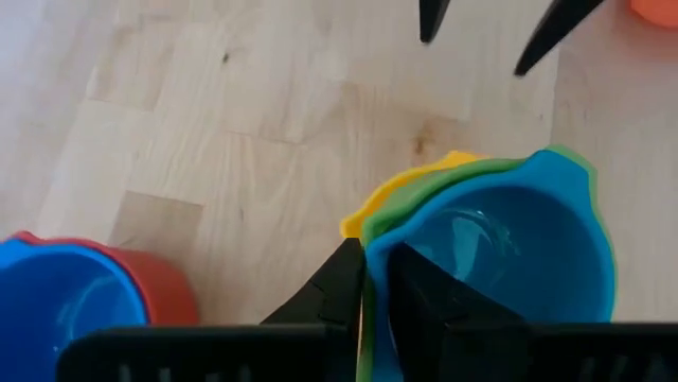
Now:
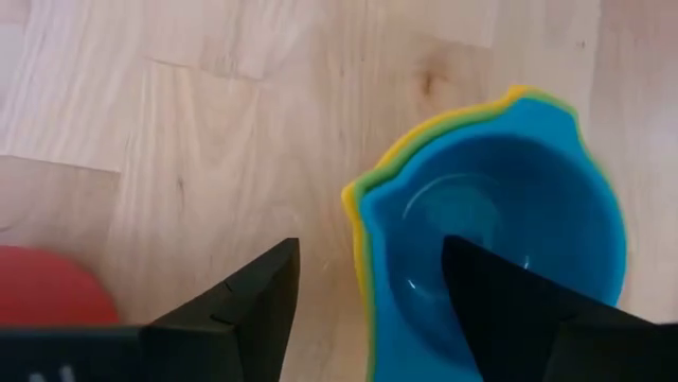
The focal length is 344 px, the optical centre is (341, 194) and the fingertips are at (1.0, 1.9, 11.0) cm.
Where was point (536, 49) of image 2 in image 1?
[504, 121]
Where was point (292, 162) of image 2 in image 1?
[320, 200]
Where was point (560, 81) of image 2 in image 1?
[523, 144]
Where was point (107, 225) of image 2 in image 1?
[192, 239]
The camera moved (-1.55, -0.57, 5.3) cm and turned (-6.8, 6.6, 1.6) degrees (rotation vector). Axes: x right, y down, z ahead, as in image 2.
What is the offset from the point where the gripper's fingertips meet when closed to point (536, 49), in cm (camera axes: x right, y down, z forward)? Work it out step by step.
Match in image 1: (504, 121)
Lens distortion: small
With the camera's turn undone = (504, 121) rotated by (6.8, -6.6, -1.6) degrees = (460, 78)
Shift in x = 460 - 536 = -76 px
Pixels from centre = 460 - 341 = 119 px
Depth = (focal length * move right - pixels from centre * move ahead) / shift = (344 * (-1.55) - 119 * 5.3) / (-76) = (-533.2 - 630.7) / (-76) = -1163.9 / (-76) = 15.3 cm
Right of the camera = (x - centre x) * depth / focal length = (536 - 341) * 15.3 / 344 = 8.7 cm
Down from the camera = (y - centre y) * depth / focal length = (49 - 194) * 15.3 / 344 = -6.4 cm
Offset = (right, down, depth) - fingertips = (8.7, -6.4, 15.3) - (1.0, 1.9, 11.0) = (7.7, -8.3, 4.3) cm
Is that point where the fingertips would close? no
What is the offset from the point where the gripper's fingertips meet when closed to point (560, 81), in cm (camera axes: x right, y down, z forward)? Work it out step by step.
Match in image 1: (523, 144)
Lens distortion: small
With the camera's turn undone = (523, 144) rotated by (6.8, -6.6, -1.6) degrees = (477, 101)
Shift in x = 477 - 560 = -83 px
Pixels from centre = 477 - 341 = 136 px
Depth = (focal length * move right - pixels from centre * move ahead) / shift = (344 * (-1.55) - 136 * 5.3) / (-83) = (-533.2 - 720.8) / (-83) = -1254 / (-83) = 15.1 cm
Right of the camera = (x - centre x) * depth / focal length = (560 - 341) * 15.1 / 344 = 9.6 cm
Down from the camera = (y - centre y) * depth / focal length = (81 - 194) * 15.1 / 344 = -5.0 cm
Offset = (right, down, depth) - fingertips = (9.6, -5.0, 15.1) - (1.0, 1.9, 11.0) = (8.6, -6.9, 4.1) cm
Is that point where the fingertips would close? no
